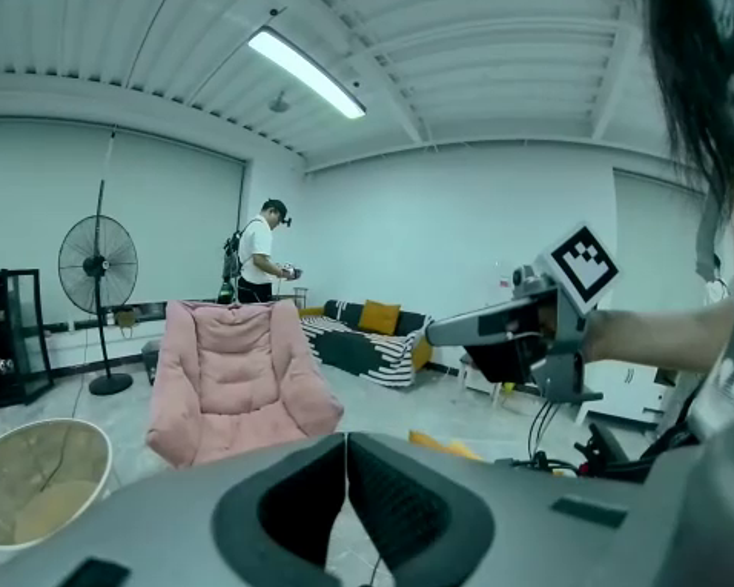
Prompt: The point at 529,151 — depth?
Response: Maybe 6.9 feet.

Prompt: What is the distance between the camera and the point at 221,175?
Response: 8.6 feet from the camera.

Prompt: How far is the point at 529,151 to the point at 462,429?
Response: I'd say 9.3 feet.

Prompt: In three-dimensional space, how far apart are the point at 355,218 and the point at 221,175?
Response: It's about 6.3 feet.

